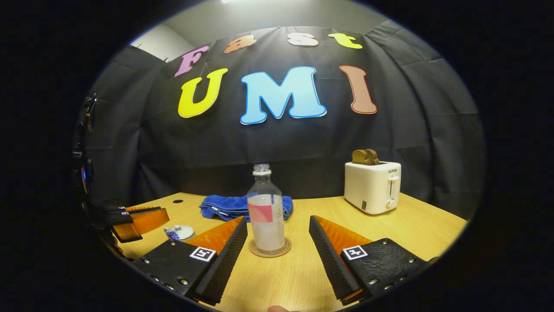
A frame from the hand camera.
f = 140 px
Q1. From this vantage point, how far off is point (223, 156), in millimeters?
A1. 594 mm

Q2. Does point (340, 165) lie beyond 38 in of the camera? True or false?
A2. false

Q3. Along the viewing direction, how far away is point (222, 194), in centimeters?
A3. 62.1 cm

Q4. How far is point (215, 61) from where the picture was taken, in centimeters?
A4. 58.6 cm

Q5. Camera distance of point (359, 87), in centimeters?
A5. 47.9 cm

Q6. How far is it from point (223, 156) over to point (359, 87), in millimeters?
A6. 733 mm

